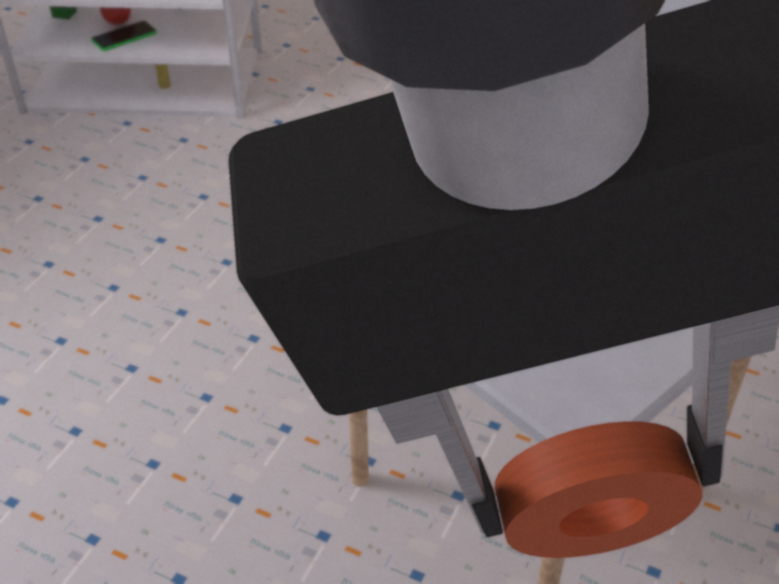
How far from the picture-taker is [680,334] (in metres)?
1.242

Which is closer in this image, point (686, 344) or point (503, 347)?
point (503, 347)

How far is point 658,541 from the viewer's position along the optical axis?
1559 mm

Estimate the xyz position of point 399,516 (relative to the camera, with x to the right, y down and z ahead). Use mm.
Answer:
(15, 355, 1591)

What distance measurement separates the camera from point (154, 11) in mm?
2474

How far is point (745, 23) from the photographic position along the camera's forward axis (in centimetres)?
20.5

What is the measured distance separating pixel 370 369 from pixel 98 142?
7.338 feet

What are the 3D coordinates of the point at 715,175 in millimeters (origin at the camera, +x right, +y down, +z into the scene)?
(62, -22, 191)

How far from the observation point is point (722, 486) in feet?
5.358

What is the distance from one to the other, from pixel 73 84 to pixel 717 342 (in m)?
2.444

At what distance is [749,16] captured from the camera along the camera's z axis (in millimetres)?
206

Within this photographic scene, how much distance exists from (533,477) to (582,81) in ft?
0.656

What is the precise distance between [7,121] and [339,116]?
2384mm

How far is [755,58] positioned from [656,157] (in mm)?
31

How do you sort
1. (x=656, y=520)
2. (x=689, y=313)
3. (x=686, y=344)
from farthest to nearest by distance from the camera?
1. (x=686, y=344)
2. (x=656, y=520)
3. (x=689, y=313)

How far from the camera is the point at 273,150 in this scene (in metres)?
0.218

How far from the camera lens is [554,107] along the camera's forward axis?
16.8cm

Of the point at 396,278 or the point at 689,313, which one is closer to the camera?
the point at 396,278

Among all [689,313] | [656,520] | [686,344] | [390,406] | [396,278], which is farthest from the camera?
[686,344]

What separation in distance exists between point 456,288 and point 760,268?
68 mm

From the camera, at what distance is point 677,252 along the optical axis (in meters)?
0.209

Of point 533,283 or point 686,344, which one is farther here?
point 686,344

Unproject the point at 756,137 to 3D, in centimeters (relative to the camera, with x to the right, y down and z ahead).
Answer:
(6.9, -2.9, 18.9)
